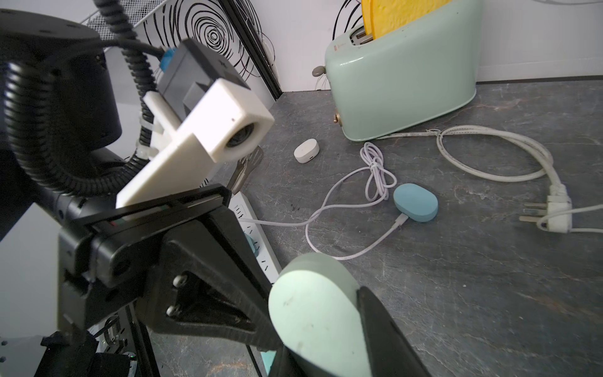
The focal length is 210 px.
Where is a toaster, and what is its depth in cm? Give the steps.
Position in the image: (403, 77)
Opposite edges: (399, 28), (425, 120)
Size in pixels = √((425 - 399)² + (120 - 28)²) = 96 px
Actual size ≈ 14.6 cm
Depth = focal length × actual size / size in pixels = 210 × 14.6 / 96 = 31.9 cm
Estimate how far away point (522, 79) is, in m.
0.359
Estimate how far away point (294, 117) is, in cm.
61.1
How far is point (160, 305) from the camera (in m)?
0.107
